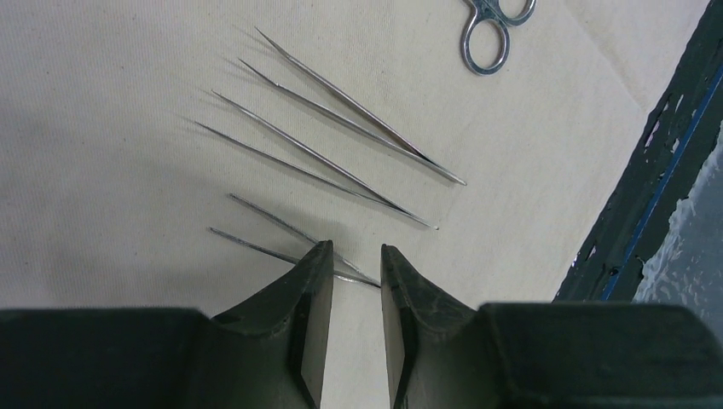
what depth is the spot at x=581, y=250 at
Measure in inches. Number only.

10.2

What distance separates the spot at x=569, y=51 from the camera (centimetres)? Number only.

20.1

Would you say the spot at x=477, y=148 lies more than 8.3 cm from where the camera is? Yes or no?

yes

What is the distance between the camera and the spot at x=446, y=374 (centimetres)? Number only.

4.9

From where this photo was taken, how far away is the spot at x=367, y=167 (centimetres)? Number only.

16.3

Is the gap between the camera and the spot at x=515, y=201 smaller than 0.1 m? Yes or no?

no

